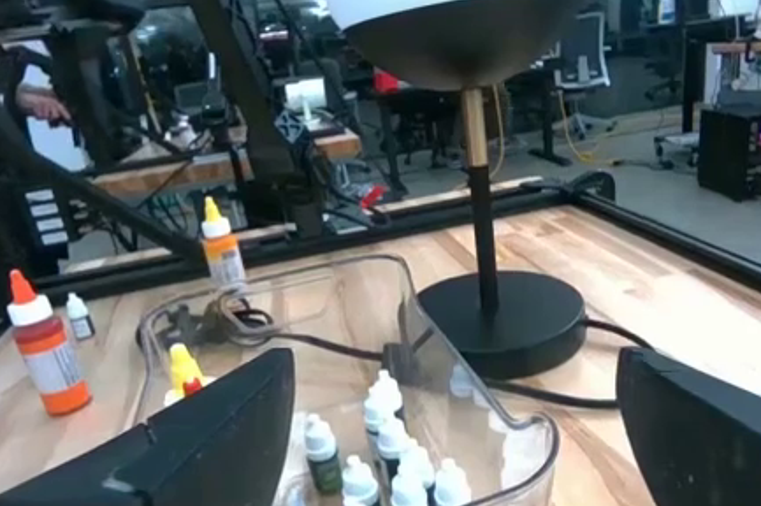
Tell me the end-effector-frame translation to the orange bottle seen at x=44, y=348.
left: 301mm / down: 144mm / forward: 298mm
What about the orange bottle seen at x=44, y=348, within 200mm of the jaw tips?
nope
